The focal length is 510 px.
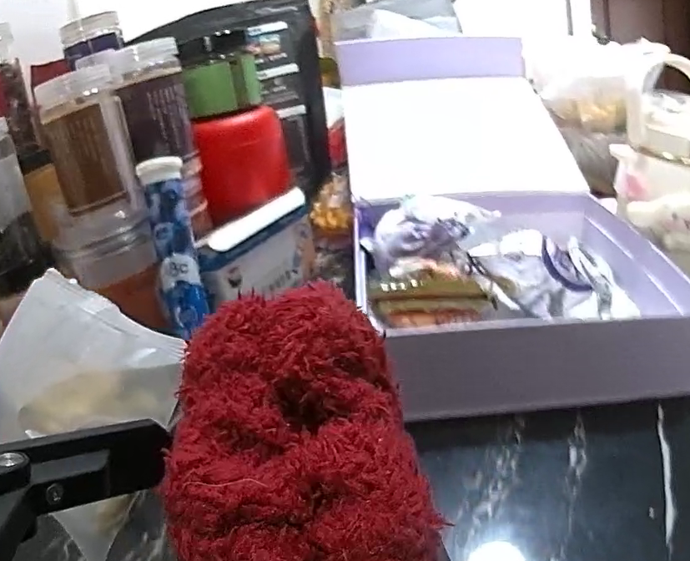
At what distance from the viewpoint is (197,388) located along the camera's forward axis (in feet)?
0.33

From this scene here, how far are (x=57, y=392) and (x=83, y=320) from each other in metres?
0.02

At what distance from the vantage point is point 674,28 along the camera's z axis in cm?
289.8

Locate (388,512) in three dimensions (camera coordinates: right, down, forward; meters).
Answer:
(0.007, 0.034, 0.070)

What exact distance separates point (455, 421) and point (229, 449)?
220mm

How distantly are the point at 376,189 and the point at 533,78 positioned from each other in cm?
29.1

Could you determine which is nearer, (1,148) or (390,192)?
(1,148)

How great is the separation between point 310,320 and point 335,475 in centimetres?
4.0

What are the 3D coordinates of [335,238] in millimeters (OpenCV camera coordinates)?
(-9, -42, 514)

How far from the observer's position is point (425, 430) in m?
0.28

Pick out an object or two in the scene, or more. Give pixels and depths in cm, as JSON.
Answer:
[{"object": "bench", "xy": [628, 500], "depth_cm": 21.0}]

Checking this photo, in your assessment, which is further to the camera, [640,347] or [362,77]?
[362,77]

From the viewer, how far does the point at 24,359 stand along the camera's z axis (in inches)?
5.73

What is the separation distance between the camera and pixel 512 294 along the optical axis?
1.142 feet

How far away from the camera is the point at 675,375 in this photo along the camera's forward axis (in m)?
0.27

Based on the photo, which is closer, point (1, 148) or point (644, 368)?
point (644, 368)

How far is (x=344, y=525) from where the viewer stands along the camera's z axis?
69 mm

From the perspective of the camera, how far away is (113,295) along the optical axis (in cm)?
34.3
